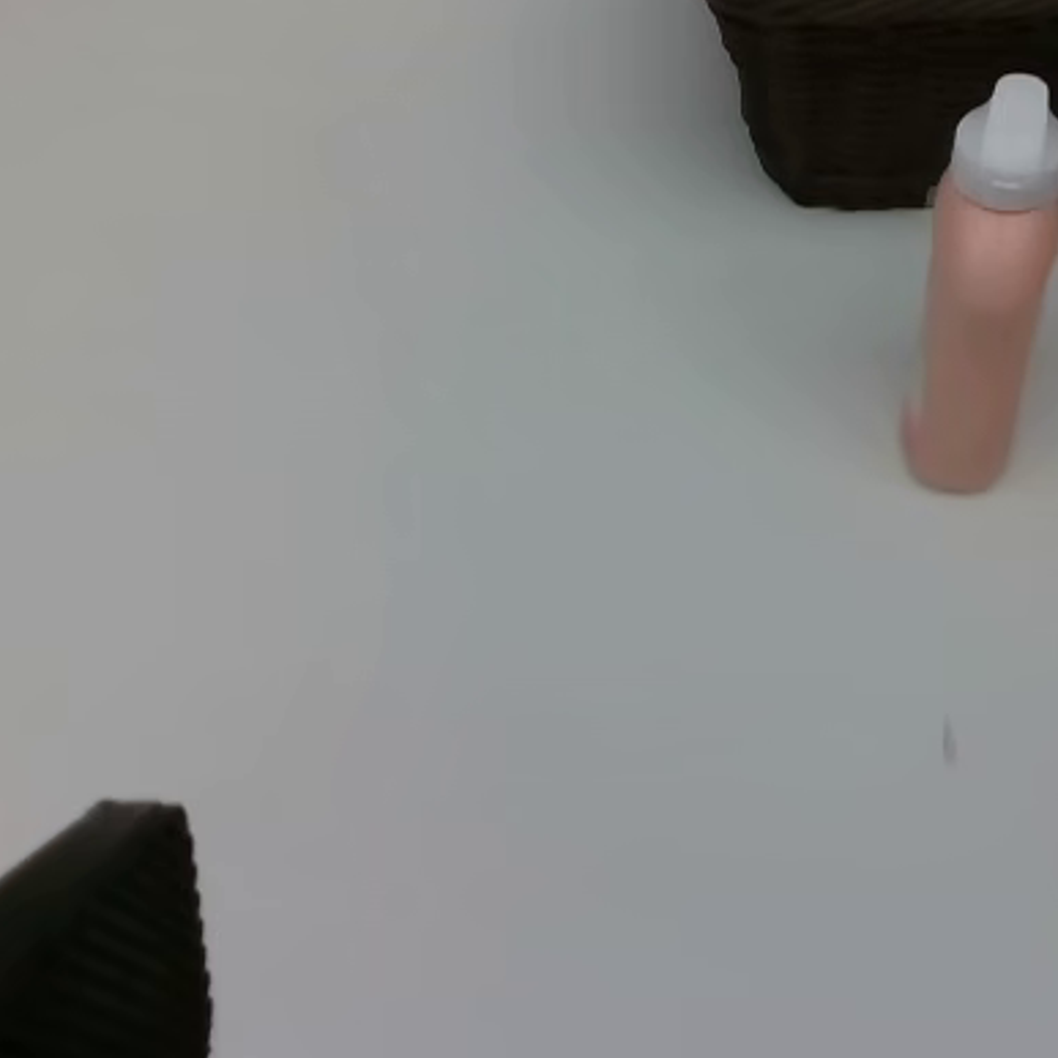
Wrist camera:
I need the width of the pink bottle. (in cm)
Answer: 2.9
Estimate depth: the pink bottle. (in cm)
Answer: 41.1
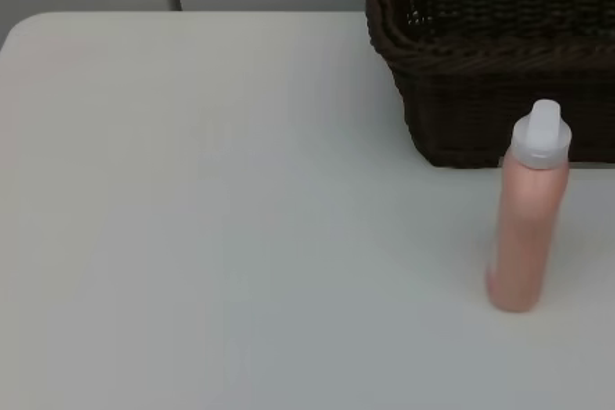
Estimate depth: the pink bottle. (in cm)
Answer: 40.8
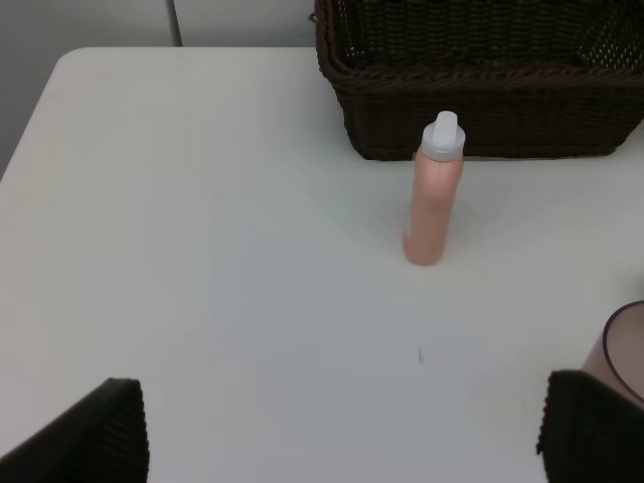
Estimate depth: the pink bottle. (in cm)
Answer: 40.7
